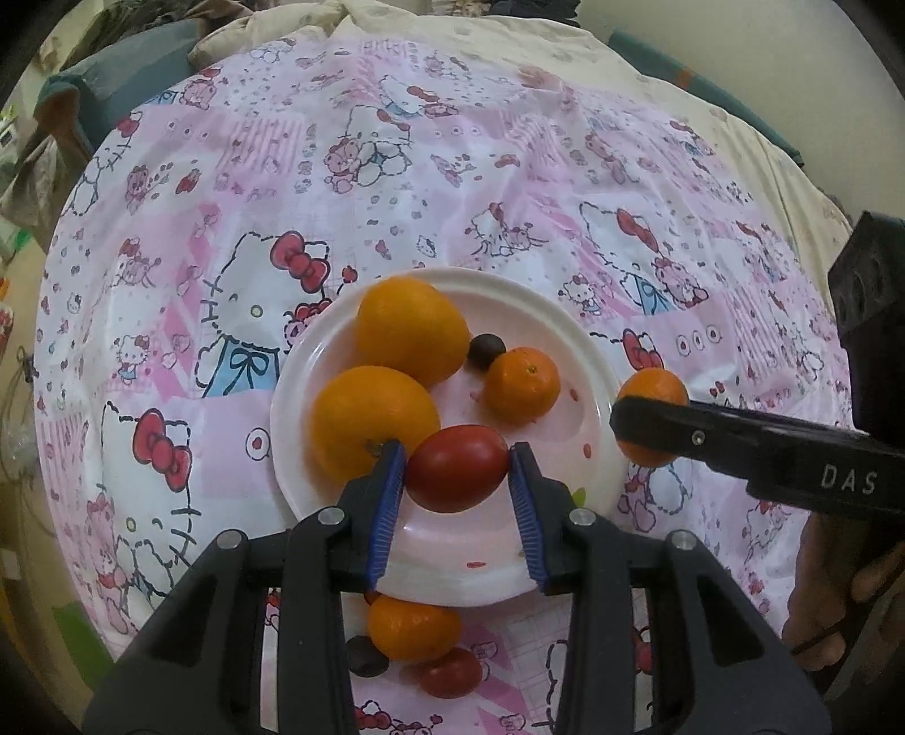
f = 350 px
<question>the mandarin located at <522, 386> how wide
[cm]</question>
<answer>4</answer>
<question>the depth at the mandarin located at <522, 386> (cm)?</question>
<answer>19</answer>
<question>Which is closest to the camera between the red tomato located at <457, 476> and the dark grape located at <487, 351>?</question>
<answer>red tomato</answer>
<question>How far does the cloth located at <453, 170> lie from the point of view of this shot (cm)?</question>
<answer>31</answer>
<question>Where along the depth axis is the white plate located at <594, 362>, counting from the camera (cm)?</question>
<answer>21</answer>
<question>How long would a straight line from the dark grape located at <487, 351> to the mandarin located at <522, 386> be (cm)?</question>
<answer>4</answer>
